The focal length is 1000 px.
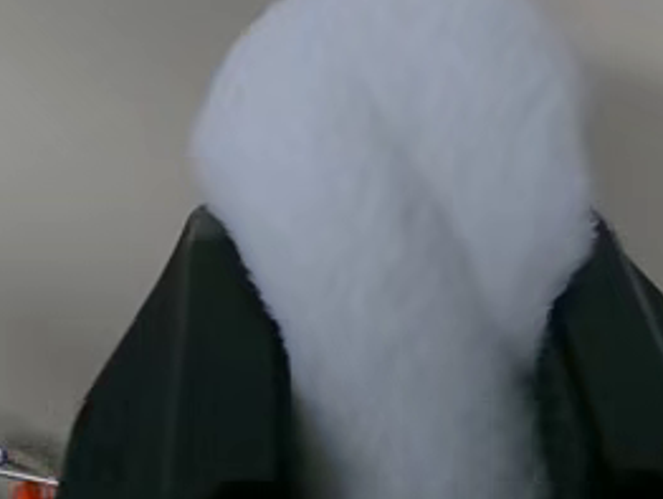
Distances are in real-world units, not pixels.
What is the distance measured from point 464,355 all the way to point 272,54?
0.085 feet

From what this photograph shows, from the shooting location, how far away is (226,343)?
2.55 inches

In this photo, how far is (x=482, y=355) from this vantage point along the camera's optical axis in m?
0.066

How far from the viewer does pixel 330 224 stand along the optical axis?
67 mm

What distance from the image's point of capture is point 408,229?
0.218 feet

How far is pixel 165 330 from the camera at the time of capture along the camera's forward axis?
67mm

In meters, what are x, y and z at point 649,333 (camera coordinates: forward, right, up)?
(0.066, 0.020, -0.005)

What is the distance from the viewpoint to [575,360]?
0.064 metres

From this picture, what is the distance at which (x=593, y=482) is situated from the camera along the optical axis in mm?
61

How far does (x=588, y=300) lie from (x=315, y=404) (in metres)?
0.019

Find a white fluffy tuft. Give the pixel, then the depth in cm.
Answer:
(393,120), 7.0 cm

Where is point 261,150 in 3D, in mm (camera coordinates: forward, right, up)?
(70, -5, 7)

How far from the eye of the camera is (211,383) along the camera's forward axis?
0.203ft

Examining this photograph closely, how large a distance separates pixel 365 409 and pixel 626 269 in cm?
2.1
